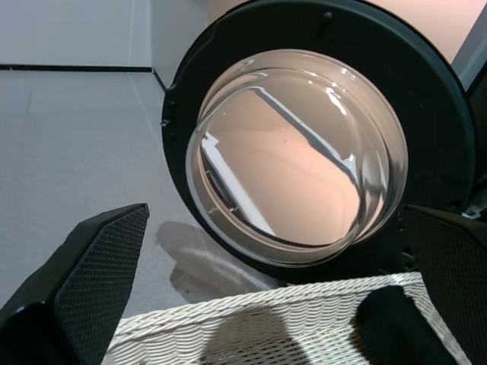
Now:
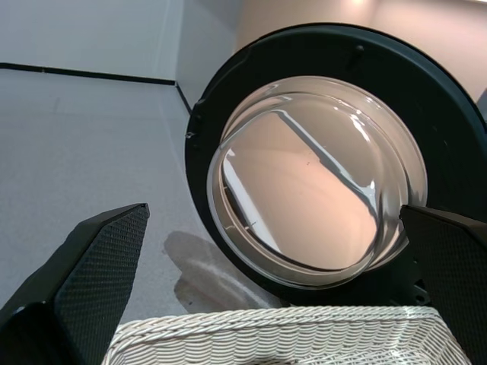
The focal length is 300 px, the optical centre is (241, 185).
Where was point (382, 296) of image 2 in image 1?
[372, 266]
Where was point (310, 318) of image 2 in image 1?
[299, 297]
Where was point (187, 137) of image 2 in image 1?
[163, 125]
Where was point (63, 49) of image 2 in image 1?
[29, 42]
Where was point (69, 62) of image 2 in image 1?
[38, 57]
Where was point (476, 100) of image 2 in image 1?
[451, 60]
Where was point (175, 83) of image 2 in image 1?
[152, 69]
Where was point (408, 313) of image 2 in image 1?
[397, 281]
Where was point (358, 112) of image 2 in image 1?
[334, 84]
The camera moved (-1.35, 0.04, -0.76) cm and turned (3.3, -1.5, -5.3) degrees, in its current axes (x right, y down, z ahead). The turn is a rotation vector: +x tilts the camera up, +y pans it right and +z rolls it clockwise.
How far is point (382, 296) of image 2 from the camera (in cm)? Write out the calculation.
In image 1: (372, 266)
Lens distortion: small
Without the rotation = (372, 266) rotated by (-3.3, 1.5, 5.3) degrees = (375, 298)
Disparity in x = 375 - 382 = -7 px, too small to triangulate
Depth by eye ≈ 42.1 cm
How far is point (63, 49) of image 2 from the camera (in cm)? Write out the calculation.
In image 1: (29, 42)
Lens distortion: small
Without the rotation = (29, 42) rotated by (-3.3, 1.5, 5.3) degrees = (59, 47)
Disparity in x = 59 - 63 = -4 px, too small to triangulate
Depth by eye ≈ 130.1 cm
